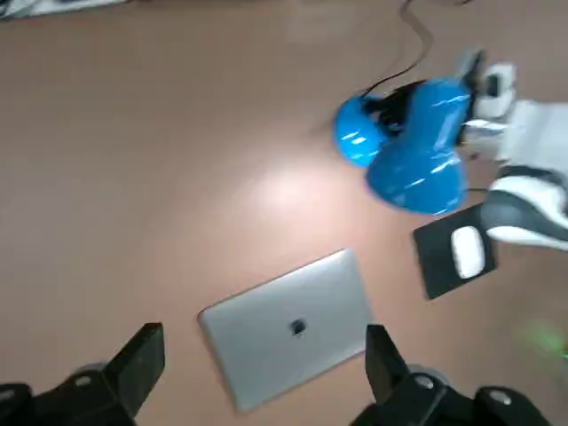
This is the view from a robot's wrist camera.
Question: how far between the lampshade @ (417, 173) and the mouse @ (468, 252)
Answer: 0.497 m

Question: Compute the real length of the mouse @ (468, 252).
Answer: 0.114 m

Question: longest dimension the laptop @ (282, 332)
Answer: 0.300 m

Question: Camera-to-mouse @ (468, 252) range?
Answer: 0.747 m

